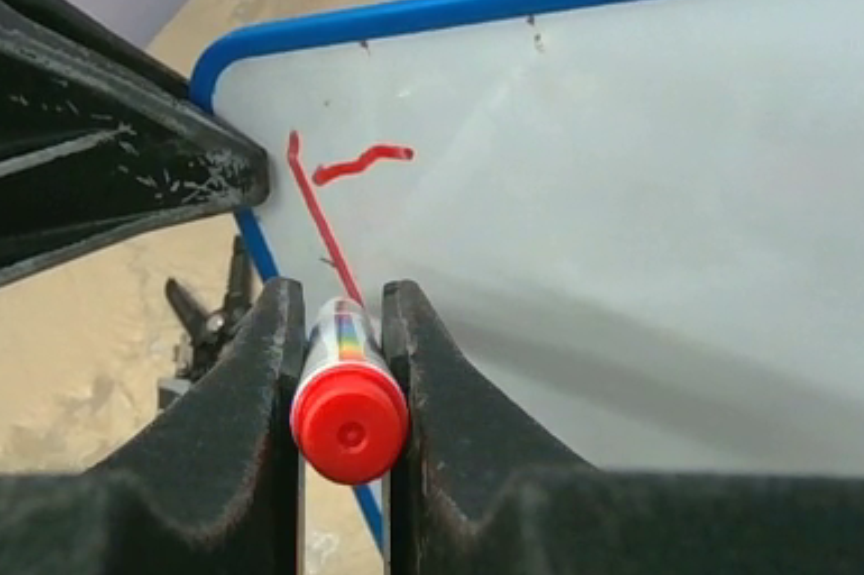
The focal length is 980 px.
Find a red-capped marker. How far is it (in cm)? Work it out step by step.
Location: (348, 398)
Edges: (290, 418), (389, 374)
Span in the image = √((389 - 290)² + (418 - 374)²) = 108 px
True span ≈ 1.1 cm
Depth = focal length × true span / span in the image = 980 × 1.1 / 108 = 10.0 cm
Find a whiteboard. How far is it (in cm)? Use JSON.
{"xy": [817, 196], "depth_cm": 16.0}
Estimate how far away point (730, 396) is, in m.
0.19
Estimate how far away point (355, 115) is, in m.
0.20
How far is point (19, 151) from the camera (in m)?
0.20
